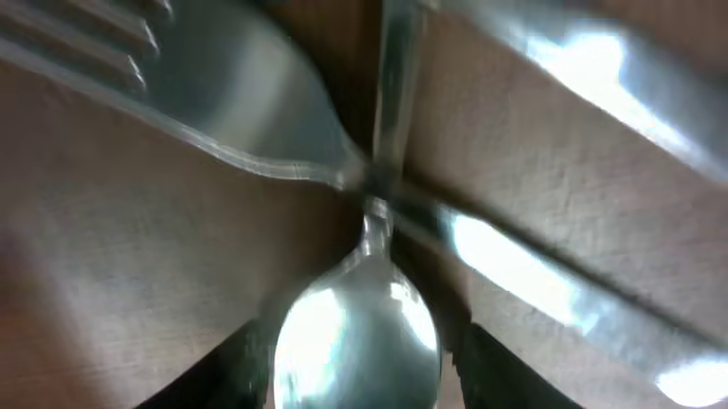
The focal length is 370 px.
Tell me whether the knife at pixel (605,77) is left or right of the end effector.
right
Tell me whether the fork at pixel (216,92) is left or right of the end effector.
left
Starting from the current fingertip position, how should the arm move in the gripper frame to reach the spoon bowl at pixel (358,334)? Report lengths in m.
0.000 m left, then 0.007 m up, then 0.006 m back
In the wrist camera, up or down from the end effector centerline, how far is the knife at pixel (605,77)? Report lengths in m.
0.064 m up
distance from camera to the knife at pixel (605,77)? Report lengths in m.
0.069 m
